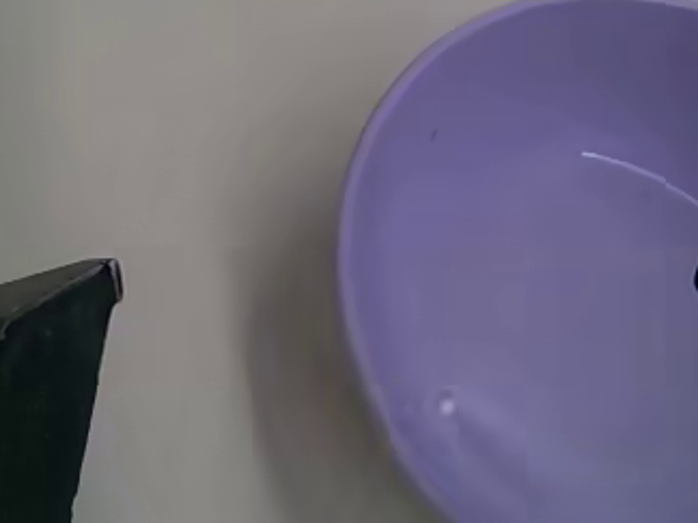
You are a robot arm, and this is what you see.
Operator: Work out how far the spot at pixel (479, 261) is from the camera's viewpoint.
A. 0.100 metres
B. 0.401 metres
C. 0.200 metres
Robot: C
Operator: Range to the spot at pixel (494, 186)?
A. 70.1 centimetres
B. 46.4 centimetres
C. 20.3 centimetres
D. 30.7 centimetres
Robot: C
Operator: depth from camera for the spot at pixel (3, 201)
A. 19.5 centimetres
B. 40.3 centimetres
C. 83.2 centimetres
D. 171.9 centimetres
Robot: A
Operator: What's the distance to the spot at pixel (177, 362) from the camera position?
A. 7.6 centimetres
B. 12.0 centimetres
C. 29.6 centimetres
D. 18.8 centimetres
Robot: D
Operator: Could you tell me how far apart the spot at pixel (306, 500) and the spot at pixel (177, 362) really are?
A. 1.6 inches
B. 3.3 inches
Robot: A
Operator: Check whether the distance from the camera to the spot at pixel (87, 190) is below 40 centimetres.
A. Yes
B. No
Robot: A
